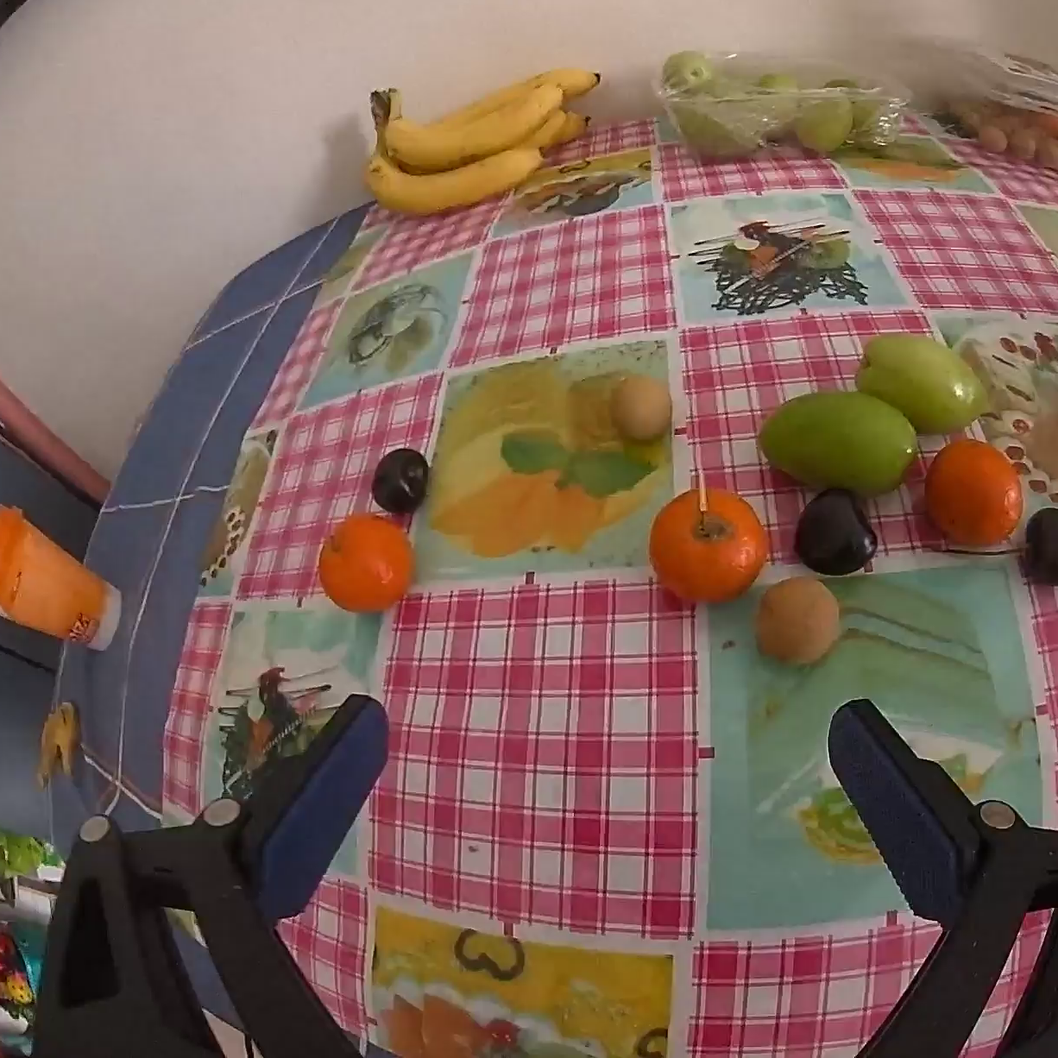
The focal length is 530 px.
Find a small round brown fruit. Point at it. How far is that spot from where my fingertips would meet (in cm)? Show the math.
Where the fingertips would meet: pixel (603, 681), depth ~ 13.1 cm
Small round brown fruit: pixel (799, 615), depth ~ 14.7 cm
Ahead = object depth - fingertip depth = 14.7 - 13.1 = 1.6 cm
Right of the fingertips ~ 5.7 cm
Down from the fingertips ~ -1.4 cm
Total distance = sqrt(ahead**2 + right**2 + down**2) = sqrt(1.6**2 + 5.7**2 + (-1.4)**2) = 6.1 cm
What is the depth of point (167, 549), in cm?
28.6
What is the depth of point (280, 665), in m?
0.213
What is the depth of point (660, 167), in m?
0.317
